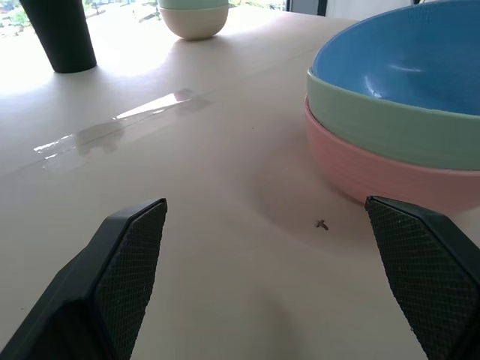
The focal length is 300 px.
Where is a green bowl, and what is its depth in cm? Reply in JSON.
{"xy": [422, 136], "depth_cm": 12.9}
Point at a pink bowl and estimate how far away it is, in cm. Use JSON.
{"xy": [358, 172], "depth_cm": 16.0}
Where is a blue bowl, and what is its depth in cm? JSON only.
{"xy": [412, 55], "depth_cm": 22.3}
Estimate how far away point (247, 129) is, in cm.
28.3
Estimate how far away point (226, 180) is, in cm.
22.2
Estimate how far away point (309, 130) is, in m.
0.18
